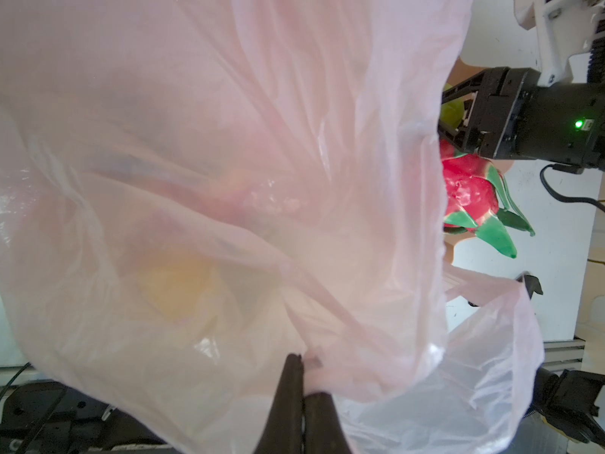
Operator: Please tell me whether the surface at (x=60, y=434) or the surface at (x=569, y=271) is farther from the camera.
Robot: For the surface at (x=60, y=434) versus the surface at (x=569, y=271), the deeper object is the surface at (x=569, y=271).
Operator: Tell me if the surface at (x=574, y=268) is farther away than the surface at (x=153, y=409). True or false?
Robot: true
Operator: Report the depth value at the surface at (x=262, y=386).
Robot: The depth of the surface at (x=262, y=386) is 256 mm.
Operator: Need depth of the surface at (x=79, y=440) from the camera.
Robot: The surface at (x=79, y=440) has a depth from the camera of 224 mm.
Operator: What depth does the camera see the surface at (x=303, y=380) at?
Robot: Seen from the camera, the surface at (x=303, y=380) lies at a depth of 80 mm.
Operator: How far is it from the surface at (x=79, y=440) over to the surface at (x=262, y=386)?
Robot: The surface at (x=79, y=440) and the surface at (x=262, y=386) sit about 162 mm from each other.
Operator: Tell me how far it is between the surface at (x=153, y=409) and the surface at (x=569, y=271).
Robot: The actual distance between the surface at (x=153, y=409) and the surface at (x=569, y=271) is close to 795 mm.
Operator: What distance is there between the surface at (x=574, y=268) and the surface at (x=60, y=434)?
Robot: The straight-line distance between the surface at (x=574, y=268) and the surface at (x=60, y=434) is 890 mm.
